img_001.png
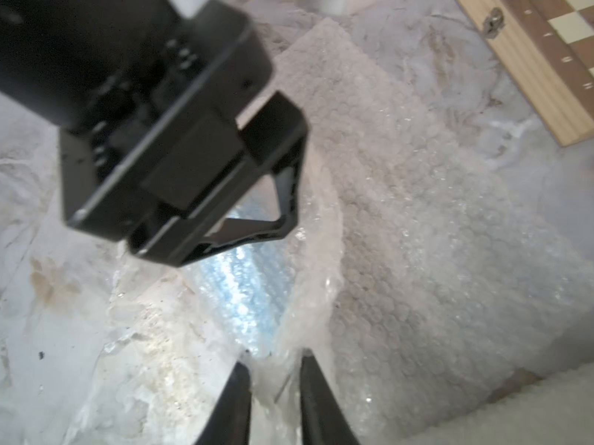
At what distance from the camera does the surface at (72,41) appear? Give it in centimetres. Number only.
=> 5.3
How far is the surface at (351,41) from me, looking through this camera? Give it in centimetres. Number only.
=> 25.9
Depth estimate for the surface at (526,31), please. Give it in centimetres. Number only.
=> 22.2
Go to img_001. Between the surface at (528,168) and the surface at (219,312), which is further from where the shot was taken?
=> surface at (528,168)
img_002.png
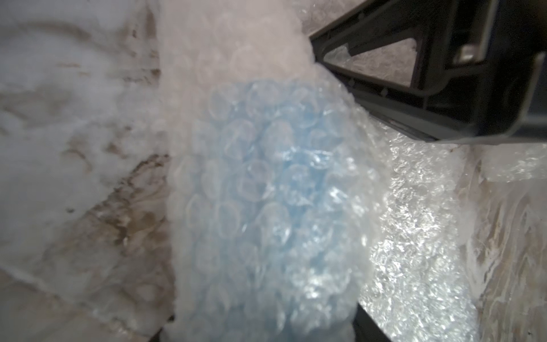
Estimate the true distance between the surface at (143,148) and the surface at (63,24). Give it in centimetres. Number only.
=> 5.5
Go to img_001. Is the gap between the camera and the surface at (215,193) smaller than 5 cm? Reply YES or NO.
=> NO
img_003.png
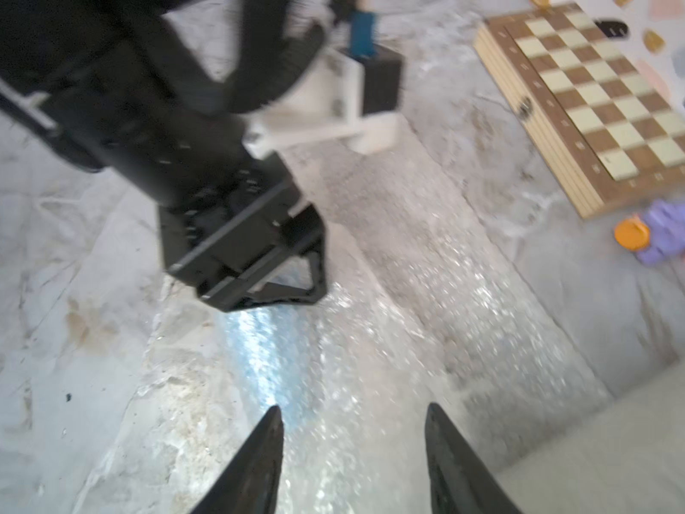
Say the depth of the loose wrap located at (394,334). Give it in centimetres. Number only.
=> 22.7
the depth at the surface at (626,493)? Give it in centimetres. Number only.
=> 12.4
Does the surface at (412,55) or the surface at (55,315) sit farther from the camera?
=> surface at (412,55)
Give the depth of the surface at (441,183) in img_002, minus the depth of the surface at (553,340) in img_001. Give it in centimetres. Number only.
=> -2.6
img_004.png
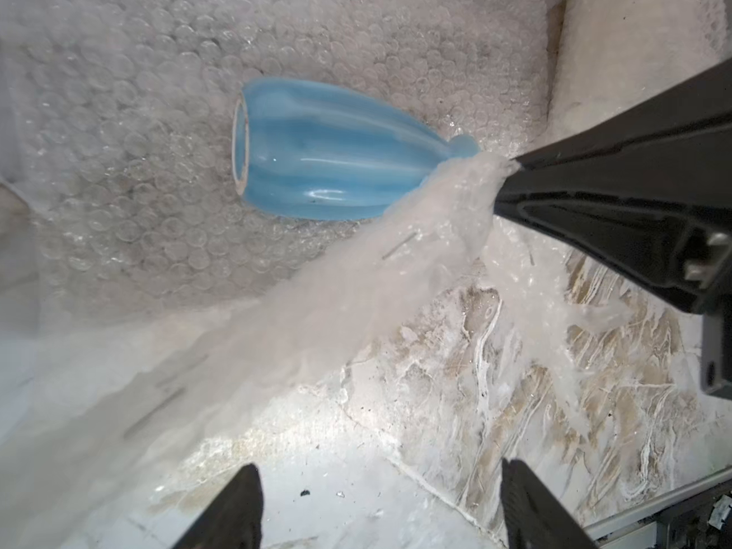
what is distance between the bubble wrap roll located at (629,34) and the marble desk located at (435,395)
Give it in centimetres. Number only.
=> 23.6
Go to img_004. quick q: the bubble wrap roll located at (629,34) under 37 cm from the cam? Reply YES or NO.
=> YES
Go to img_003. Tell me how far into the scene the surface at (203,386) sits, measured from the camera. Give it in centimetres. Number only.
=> 22.1
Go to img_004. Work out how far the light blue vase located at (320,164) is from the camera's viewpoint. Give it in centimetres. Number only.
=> 15.6
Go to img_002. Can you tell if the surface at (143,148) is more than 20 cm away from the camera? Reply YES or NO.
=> NO
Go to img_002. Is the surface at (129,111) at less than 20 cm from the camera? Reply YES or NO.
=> YES
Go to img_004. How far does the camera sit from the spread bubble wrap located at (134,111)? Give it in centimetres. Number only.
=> 17.8
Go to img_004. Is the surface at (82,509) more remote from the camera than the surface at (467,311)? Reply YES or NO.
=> NO
